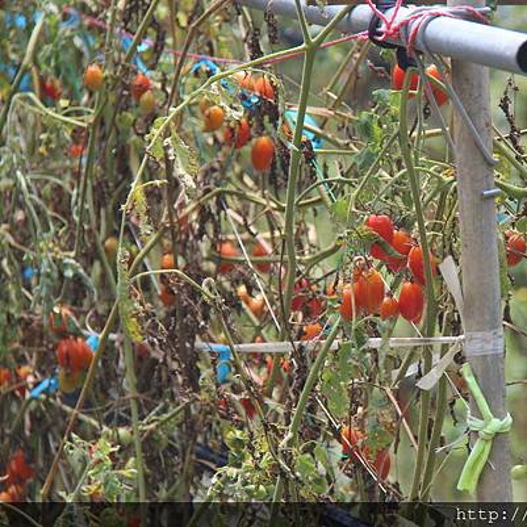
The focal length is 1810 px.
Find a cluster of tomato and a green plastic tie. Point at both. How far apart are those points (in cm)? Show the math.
Cluster of tomato: pixel (373, 281), depth ≈ 183.9 cm
Green plastic tie: pixel (482, 434), depth ≈ 176.4 cm
Difference in the image plane ≈ 18.2 cm
Depth difference = 183.9 − 176.4 = 7.5 cm
Straight-line distance = √(difference in the image plane² + depth difference²) = √(18.2² + 7.5²) = 19.7 cm
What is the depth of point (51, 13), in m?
2.541
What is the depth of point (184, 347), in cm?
218.1
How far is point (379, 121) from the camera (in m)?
1.868
